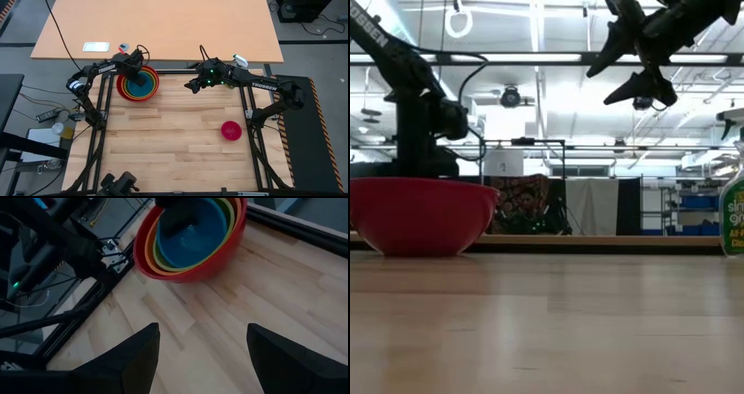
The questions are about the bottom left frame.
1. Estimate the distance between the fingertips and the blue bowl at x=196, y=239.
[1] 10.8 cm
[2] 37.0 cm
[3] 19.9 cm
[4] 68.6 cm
2
